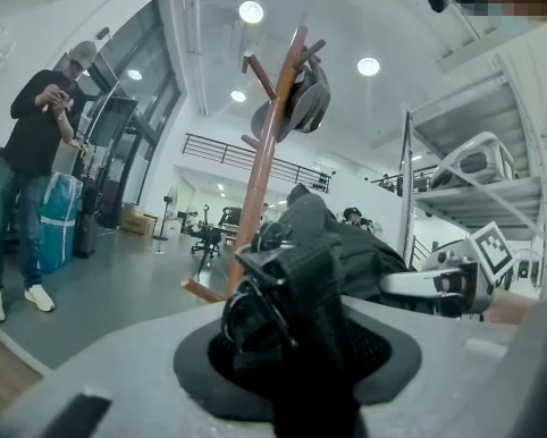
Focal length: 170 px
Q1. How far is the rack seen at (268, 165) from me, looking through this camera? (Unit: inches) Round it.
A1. Depth: 12 inches.

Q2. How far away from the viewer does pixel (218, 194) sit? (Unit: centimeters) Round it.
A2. It's 648 centimeters away.

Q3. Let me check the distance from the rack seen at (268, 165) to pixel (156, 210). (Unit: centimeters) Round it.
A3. Approximately 593 centimeters.

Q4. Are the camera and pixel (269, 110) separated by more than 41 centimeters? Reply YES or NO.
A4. NO.

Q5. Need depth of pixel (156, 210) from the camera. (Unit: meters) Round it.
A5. Approximately 4.95 meters.

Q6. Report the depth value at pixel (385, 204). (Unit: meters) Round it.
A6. Maybe 4.37 meters.

